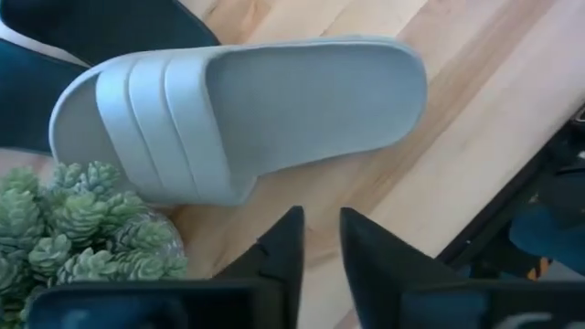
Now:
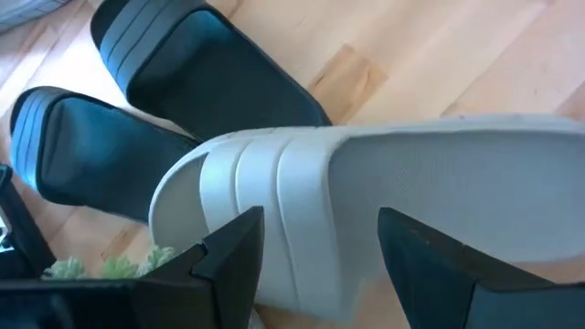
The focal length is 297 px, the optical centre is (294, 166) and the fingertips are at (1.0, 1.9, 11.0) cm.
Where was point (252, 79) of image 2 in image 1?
[144, 6]
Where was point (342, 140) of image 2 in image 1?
[219, 51]
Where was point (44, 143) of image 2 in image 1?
out of view
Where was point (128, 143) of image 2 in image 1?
[14, 73]
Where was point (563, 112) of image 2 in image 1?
[401, 37]
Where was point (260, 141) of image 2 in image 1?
[148, 57]
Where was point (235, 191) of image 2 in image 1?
[131, 100]
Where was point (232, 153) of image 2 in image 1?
[124, 69]
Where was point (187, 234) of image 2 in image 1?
[91, 150]
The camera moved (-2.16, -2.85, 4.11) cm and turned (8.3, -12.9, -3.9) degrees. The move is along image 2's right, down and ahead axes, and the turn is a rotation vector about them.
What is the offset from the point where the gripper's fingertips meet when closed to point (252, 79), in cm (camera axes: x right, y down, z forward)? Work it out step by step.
In image 1: (144, 6)
Lens distortion: small, but there's too little parallax to triangulate reliably
Estimated depth ≈ 21.2 cm
Right of the camera = (x - centre x) × depth / focal length = (252 - 294) × 21.2 / 297 = -3.0 cm
Down from the camera = (y - centre y) × depth / focal length = (79 - 166) × 21.2 / 297 = -6.2 cm
Offset = (right, down, depth) - fingertips = (-3.0, -6.2, 21.2) - (1.0, 1.9, 11.0) = (-4.0, -8.1, 10.2) cm
Between the fingers? no
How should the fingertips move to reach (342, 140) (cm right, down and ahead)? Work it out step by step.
In image 1: (219, 51)
Lens distortion: small
With the camera's turn undone = (219, 51) rotated by (-8.3, 12.9, 3.9) degrees = (295, 98)
Disparity in x = 295 - 342 = -47 px
Pixels from centre = 295 - 294 = 1 px
Depth = (focal length × move right - pixels from centre × move ahead) / disparity = (297 × (-2.16) - 1 × 4.11) / (-47) = (-641.52 - 4.11) / (-47) = -645.63 / (-47) = 13.7 cm
Right of the camera = (x - centre x) × depth / focal length = (342 - 294) × 13.7 / 297 = 2.2 cm
Down from the camera = (y - centre y) × depth / focal length = (140 - 166) × 13.7 / 297 = -1.2 cm
Offset = (right, down, depth) - fingertips = (2.2, -1.2, 13.7) - (1.0, 1.9, 11.0) = (1.2, -3.1, 2.7) cm
Between the fingers? no
